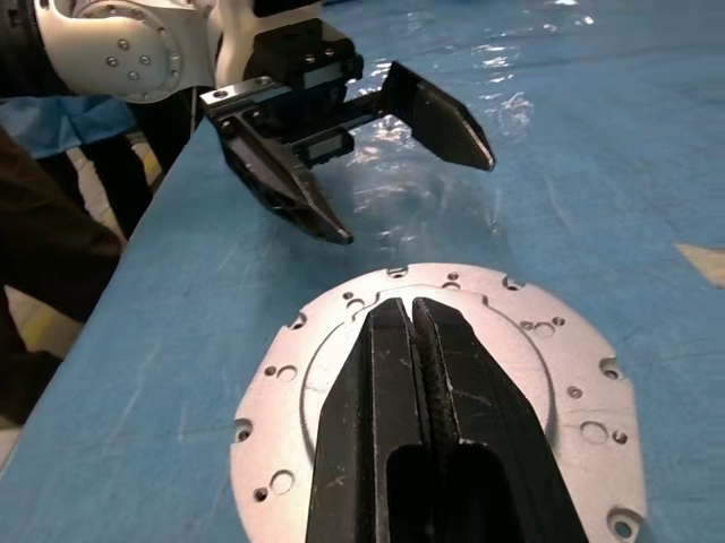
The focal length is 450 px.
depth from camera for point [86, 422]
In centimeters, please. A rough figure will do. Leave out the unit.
17

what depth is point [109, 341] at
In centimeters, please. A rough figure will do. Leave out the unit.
20

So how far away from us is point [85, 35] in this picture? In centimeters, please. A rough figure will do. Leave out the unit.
22

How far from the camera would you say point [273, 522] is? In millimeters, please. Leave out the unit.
95

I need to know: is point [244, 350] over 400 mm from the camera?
No.

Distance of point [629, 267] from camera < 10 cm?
No.

